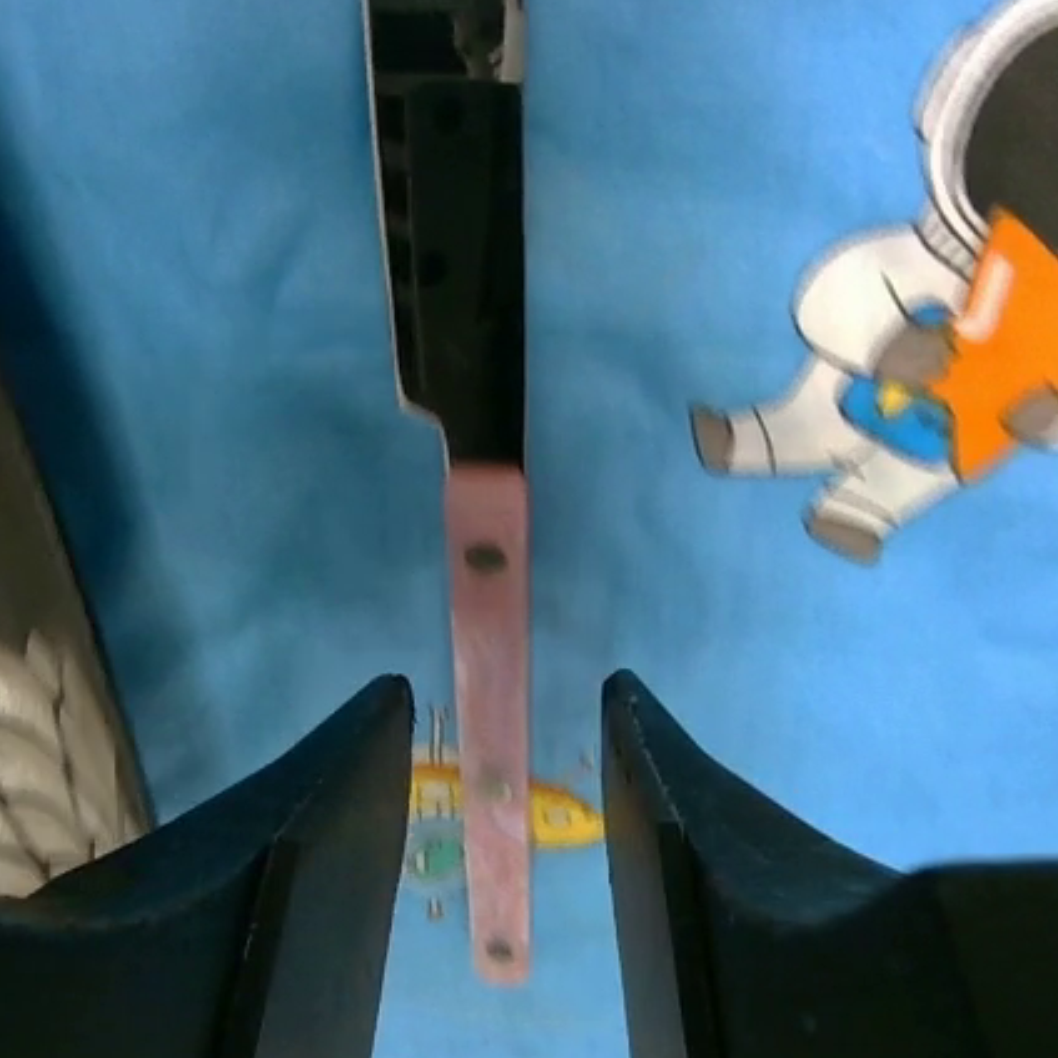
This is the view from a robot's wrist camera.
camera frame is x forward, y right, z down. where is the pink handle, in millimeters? (138, -7, -9)
